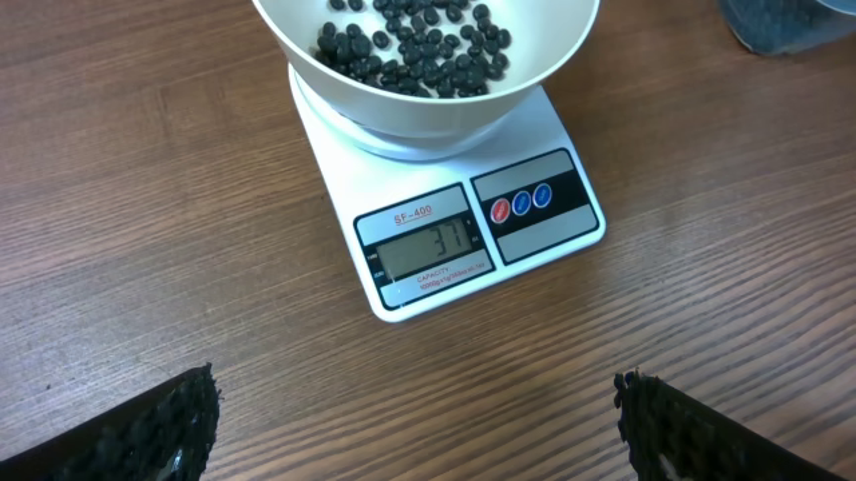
Pretend the robot grabs the display and brings it to the bowl @ column 549, row 24. Does the gripper carry it left or right in the frame? right
For the scale @ column 456, row 221 to reach the location of the bowl @ column 549, row 24, what distances along the camera's left/right, up/down and forward/back are needed? (Unit: metres) right: 0.050 meters / up: 0.108 meters / back: 0.013 meters
The direction from the bowl @ column 549, row 24 to the display in the image: down or up? down
is a 0.008 meters opening between the fingers too small for the display? yep
